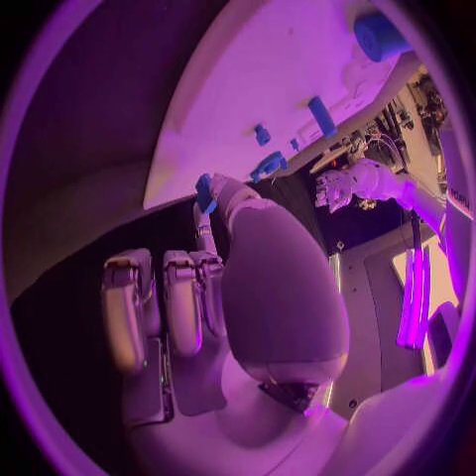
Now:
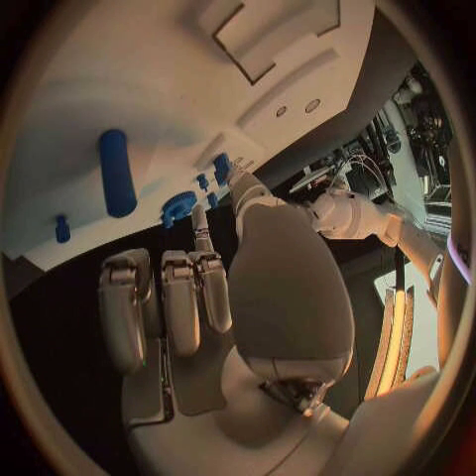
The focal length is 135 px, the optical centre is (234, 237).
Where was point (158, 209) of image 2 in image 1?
[257, 162]
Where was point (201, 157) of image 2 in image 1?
[304, 126]
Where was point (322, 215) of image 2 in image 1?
[360, 179]
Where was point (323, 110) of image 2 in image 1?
[362, 104]
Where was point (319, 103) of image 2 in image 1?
[362, 102]
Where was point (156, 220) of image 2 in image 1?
[246, 175]
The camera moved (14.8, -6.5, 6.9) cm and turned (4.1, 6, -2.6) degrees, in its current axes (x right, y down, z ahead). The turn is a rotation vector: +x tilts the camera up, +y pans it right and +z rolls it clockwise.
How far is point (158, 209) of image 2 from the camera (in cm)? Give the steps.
Same point in image 1: (257, 162)
Lens distortion: too large to triangulate
Depth by eye ≈ 19.6 cm
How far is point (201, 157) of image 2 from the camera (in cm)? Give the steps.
Same point in image 1: (304, 126)
Lens distortion: too large to triangulate
Depth by eye ≈ 14.2 cm
